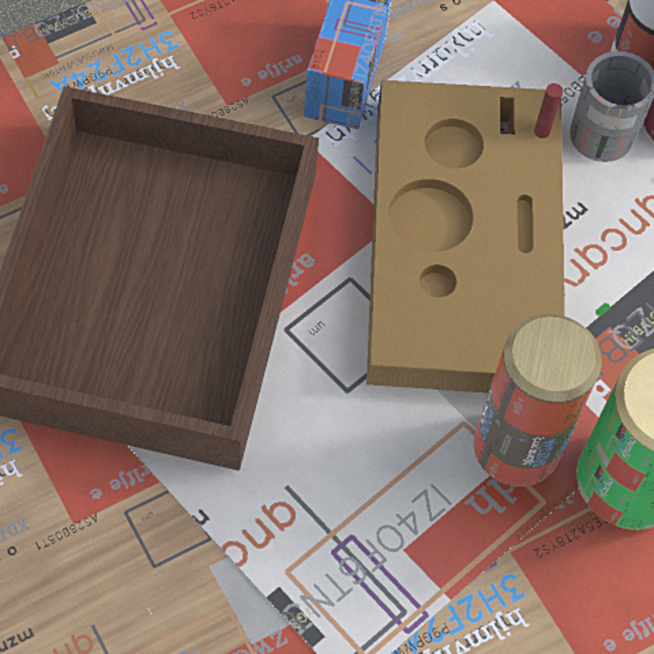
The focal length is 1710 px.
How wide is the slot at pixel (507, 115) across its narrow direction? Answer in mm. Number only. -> 10
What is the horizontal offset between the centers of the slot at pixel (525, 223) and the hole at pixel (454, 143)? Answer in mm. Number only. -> 73
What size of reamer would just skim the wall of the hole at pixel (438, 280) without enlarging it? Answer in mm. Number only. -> 23
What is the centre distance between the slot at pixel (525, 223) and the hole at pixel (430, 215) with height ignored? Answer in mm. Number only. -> 60
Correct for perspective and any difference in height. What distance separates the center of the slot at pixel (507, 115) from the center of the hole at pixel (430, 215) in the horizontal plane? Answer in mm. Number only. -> 93
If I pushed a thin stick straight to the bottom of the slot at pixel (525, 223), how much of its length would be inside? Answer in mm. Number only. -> 7
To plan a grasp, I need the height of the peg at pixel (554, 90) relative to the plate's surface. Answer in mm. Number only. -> 48
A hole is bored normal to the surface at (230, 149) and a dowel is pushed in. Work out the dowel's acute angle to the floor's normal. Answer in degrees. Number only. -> 90
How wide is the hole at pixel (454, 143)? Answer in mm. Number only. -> 39
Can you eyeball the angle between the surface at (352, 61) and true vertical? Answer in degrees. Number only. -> 90
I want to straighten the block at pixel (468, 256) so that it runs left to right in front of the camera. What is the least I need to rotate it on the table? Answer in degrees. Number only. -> 87
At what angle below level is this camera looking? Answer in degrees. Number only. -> 63
